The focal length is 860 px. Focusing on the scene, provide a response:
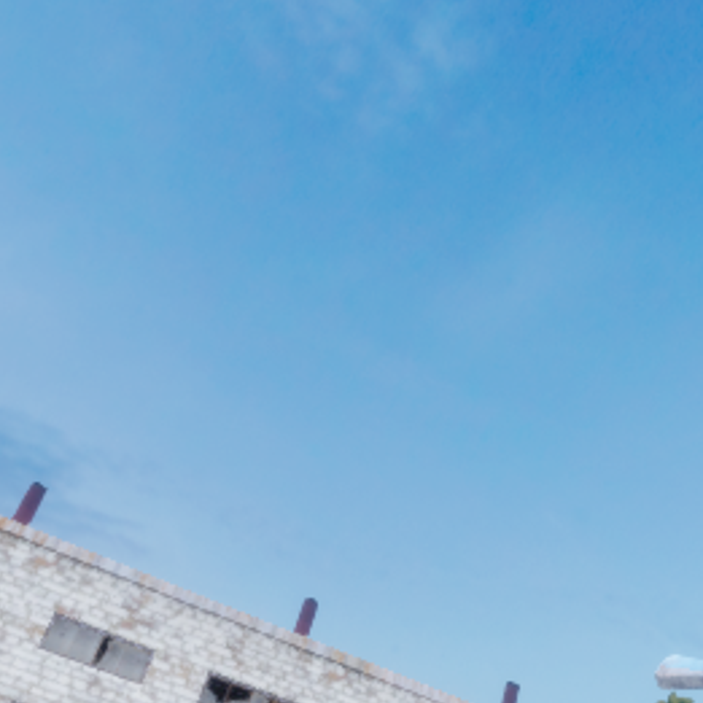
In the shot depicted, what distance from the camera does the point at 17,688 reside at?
2197 centimetres

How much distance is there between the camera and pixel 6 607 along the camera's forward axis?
23.0 meters

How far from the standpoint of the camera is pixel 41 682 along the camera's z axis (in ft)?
72.9

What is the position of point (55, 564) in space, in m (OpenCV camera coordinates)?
(-8.26, 6.20, 23.99)

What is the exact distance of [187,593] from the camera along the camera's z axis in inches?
965

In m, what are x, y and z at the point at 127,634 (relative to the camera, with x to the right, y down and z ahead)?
(-6.28, 8.16, 23.60)

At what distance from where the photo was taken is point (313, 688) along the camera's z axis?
24.5 meters

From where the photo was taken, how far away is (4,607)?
75.3 feet

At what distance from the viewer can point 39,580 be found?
2362 centimetres

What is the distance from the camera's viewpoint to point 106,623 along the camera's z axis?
23581 millimetres

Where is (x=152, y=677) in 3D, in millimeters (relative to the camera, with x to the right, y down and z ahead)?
(-5575, 9296, 23195)

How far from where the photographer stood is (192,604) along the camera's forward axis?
80.0ft
